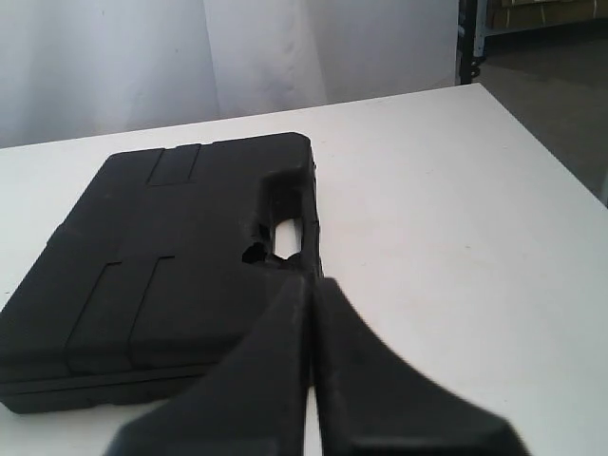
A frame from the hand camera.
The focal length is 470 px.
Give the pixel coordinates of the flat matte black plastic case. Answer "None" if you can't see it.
<171, 256>
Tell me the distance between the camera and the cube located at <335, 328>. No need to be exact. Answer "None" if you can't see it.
None
